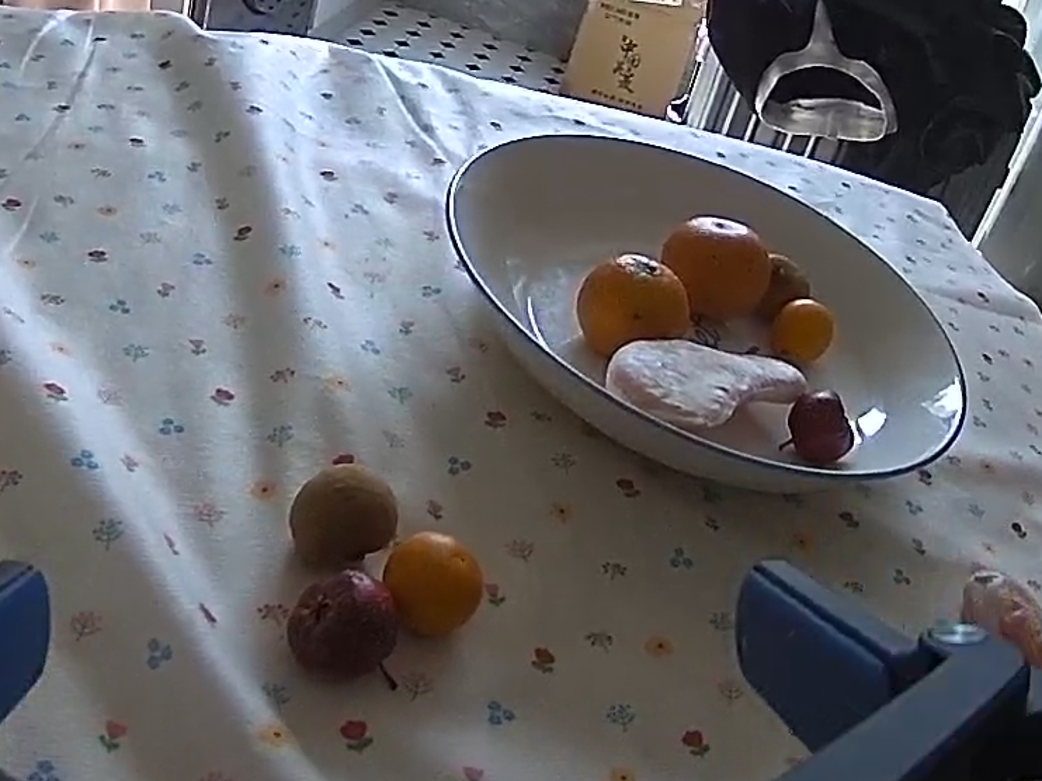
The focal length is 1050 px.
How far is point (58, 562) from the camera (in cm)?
24.7
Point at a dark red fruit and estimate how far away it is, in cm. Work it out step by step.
Location: (341, 629)
Opposite edges: (289, 645), (394, 610)
Apparent span = √((394 − 289)² + (645 − 610)²) = 111 px
True span ≈ 2.6 cm
Depth = focal length × true span / apparent span = 1050 × 2.6 / 111 = 24.6 cm
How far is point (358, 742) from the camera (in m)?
0.229
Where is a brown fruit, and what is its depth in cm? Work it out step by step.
Location: (341, 516)
Opposite edges: (292, 537), (392, 491)
Apparent span = √((392 − 292)² + (537 − 491)²) = 110 px
True span ≈ 2.8 cm
Depth = focal length × true span / apparent span = 1050 × 2.8 / 110 = 26.7 cm
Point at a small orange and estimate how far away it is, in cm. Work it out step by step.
Location: (631, 301)
Opposite edges: (577, 320), (683, 285)
Apparent span = √((683 − 577)² + (320 − 285)²) = 112 px
True span ≈ 3.9 cm
Depth = focal length × true span / apparent span = 1050 × 3.9 / 112 = 36.6 cm
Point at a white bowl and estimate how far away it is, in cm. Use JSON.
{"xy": [545, 205], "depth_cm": 41.7}
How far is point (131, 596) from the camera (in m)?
0.239
